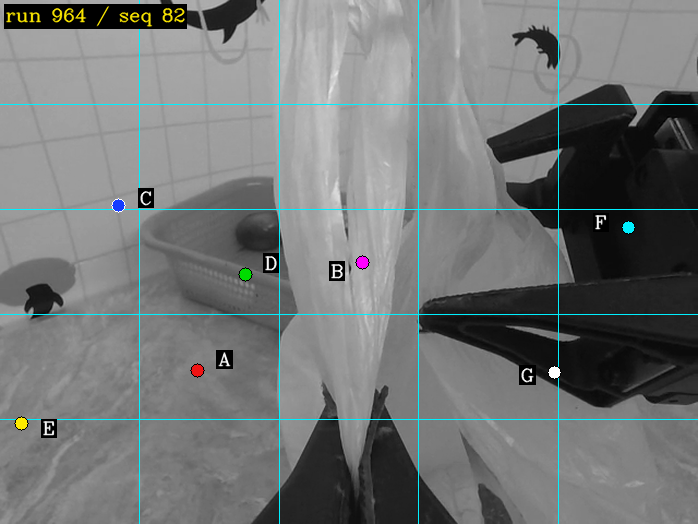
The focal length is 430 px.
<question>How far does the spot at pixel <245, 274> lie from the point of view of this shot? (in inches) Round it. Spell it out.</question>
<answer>seventeen inches</answer>
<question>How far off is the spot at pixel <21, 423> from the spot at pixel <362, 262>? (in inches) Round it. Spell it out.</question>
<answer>eighteen inches</answer>
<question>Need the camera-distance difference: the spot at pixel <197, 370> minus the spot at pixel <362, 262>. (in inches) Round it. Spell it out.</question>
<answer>fourteen inches</answer>
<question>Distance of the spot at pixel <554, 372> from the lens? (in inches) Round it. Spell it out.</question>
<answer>six inches</answer>
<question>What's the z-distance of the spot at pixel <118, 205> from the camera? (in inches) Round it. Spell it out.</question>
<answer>twenty-two inches</answer>
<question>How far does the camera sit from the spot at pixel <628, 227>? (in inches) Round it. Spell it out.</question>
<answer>six inches</answer>
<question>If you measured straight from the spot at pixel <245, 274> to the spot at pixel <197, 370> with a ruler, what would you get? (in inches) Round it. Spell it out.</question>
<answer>five inches</answer>
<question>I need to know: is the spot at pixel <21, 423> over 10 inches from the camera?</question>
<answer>yes</answer>
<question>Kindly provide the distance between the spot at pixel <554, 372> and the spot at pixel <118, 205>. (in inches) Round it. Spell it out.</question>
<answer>twenty-two inches</answer>
